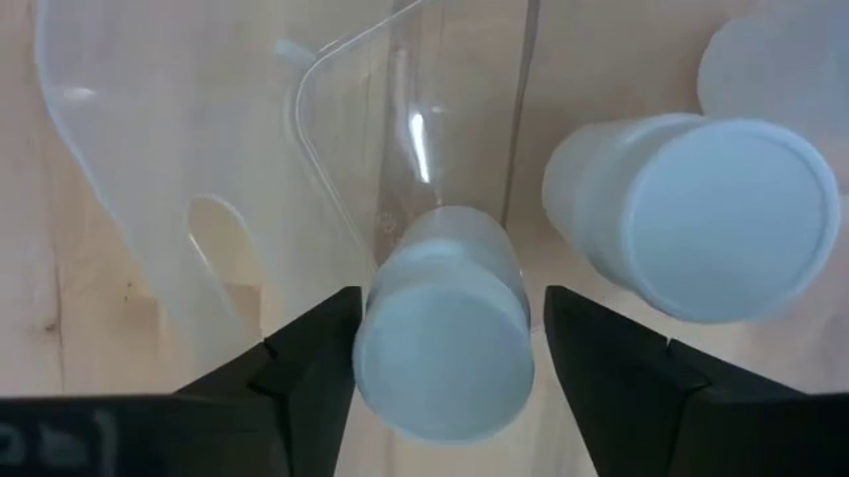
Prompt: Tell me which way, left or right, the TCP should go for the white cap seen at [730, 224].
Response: Right.

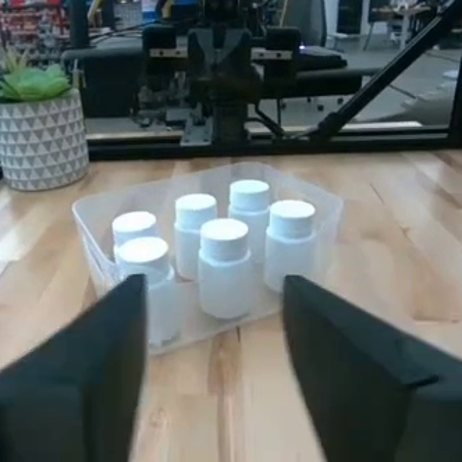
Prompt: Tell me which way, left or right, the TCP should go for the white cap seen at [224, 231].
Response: Right.

